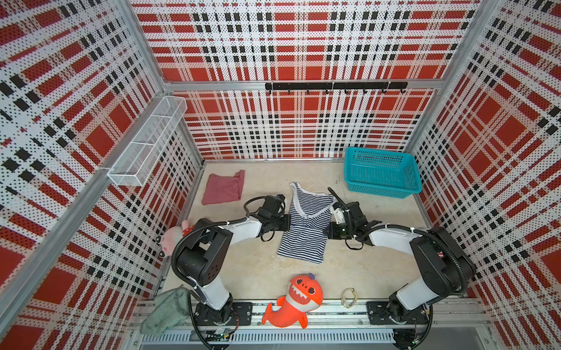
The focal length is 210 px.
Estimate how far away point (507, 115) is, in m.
0.666
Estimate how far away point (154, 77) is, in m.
0.863
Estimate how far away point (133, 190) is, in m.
0.757
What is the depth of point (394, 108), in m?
1.031
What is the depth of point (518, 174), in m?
0.634
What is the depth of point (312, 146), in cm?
123.5
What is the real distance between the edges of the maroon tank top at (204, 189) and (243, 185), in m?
0.201
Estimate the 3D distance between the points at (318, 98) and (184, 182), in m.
0.802
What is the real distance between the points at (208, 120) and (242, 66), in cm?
34.6
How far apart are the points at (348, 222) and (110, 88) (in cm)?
88.9
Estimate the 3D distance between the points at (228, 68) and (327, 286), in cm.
95.0
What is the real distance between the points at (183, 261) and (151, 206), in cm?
50.9
